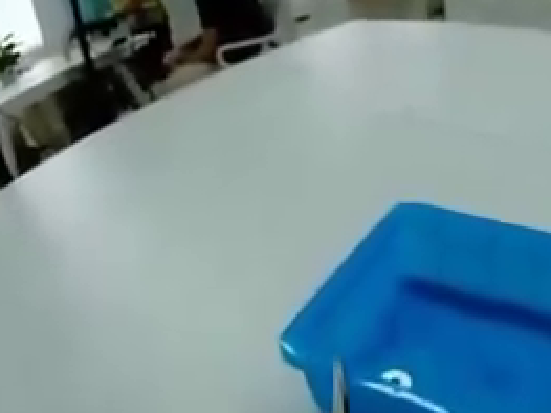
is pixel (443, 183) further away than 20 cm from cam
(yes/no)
Yes.
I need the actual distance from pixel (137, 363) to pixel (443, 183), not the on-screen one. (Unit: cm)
27.2
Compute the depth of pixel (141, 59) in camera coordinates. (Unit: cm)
221.5
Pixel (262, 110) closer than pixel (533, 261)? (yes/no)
No.
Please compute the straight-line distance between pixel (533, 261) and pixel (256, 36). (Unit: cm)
193.0
